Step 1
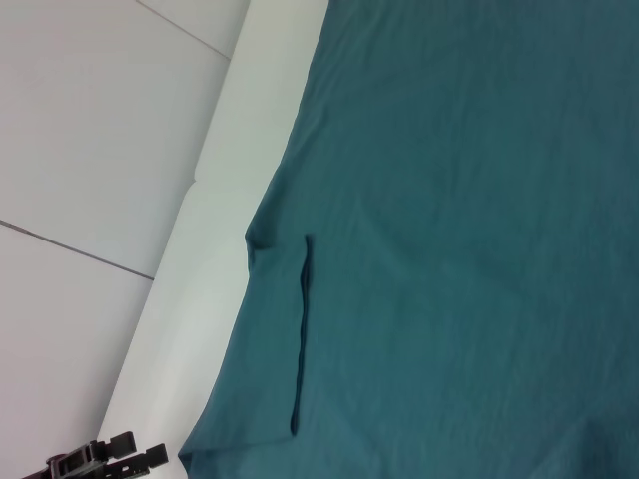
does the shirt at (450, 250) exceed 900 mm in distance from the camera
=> no
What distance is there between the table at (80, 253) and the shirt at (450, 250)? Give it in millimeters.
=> 609
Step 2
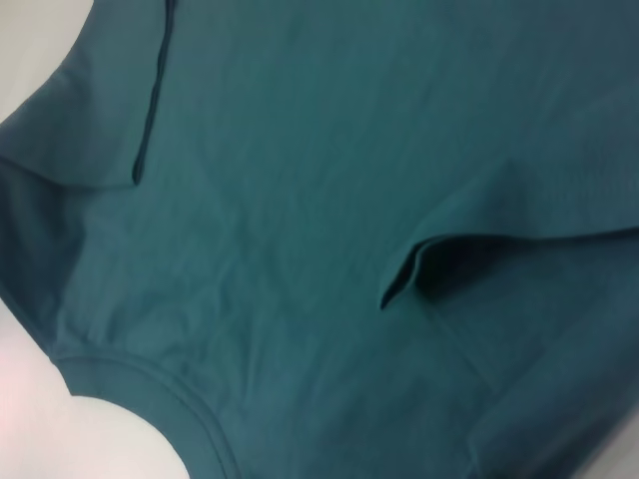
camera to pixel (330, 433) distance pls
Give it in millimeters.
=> 252
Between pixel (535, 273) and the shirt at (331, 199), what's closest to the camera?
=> pixel (535, 273)
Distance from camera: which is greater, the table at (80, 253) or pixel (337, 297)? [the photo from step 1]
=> table at (80, 253)
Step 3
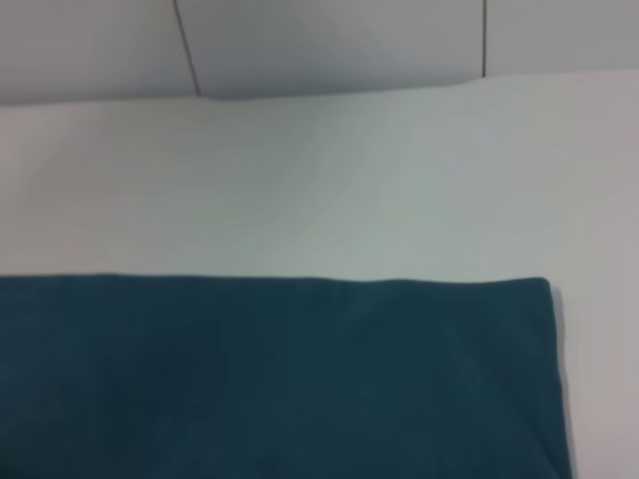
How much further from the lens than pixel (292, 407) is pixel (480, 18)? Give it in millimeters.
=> 397
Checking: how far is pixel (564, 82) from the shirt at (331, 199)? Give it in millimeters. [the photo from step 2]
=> 112
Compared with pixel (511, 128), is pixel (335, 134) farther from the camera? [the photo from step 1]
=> yes
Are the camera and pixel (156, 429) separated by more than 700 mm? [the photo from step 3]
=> no
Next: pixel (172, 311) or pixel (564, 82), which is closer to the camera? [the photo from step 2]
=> pixel (564, 82)
